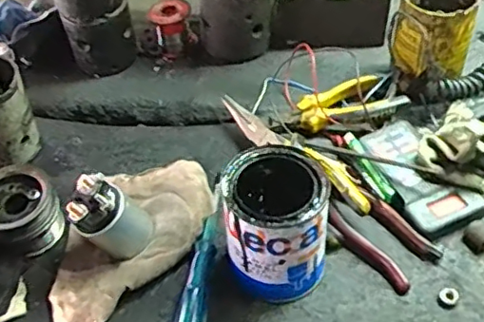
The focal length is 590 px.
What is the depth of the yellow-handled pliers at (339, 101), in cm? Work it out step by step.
Opposite edges: (270, 126), (409, 98)
Real size across the view ≈ 14.8 cm
Apparent size = √((409 - 270)² + (126 - 98)²) = 142 px
Depth = focal length × real size / apparent size = 590 × 14.8 / 142 = 61.5 cm
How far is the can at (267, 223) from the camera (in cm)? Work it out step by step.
Opposite edges: (274, 145), (274, 302)
Real size across the view ≈ 13.1 cm
Apparent size = 302 - 145 = 157 px
Depth = focal length × real size / apparent size = 590 × 13.1 / 157 = 49.2 cm
